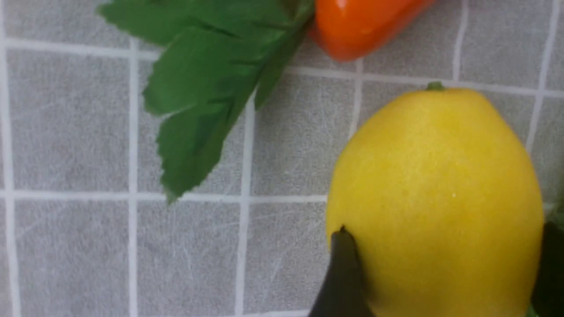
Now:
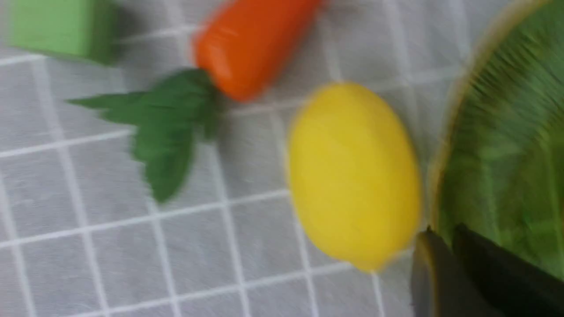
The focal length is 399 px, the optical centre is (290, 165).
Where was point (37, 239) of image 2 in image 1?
out of view
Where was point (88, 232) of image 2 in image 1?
[13, 200]
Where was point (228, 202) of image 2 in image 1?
[251, 199]
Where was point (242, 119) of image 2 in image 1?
[308, 82]
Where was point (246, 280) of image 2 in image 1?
[247, 312]
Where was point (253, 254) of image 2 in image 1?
[267, 279]
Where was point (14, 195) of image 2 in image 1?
out of view
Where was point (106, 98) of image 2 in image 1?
out of view
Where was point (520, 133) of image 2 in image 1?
out of view
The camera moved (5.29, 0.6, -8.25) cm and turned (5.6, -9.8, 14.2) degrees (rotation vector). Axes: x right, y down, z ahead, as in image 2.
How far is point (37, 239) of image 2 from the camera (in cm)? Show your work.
Same point in image 1: out of view, so can't triangulate
Depth by eye ≈ 22.7 cm
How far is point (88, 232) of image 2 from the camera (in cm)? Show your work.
Same point in image 1: (13, 200)
Lens distortion: small
Without the rotation = (13, 200) rotated by (-5.6, 9.8, -14.2) degrees = (119, 289)
Disparity in y = 289 - 232 = 57 px
Pixels from centre = 289 - 165 = 124 px
Depth = (focal length * move down - pixels from centre * move ahead) / disparity = (399 * 0.6 - 124 * (-8.25)) / 57 = (239.4 - (-1023)) / 57 = 1262.4 / 57 = 22.1 cm
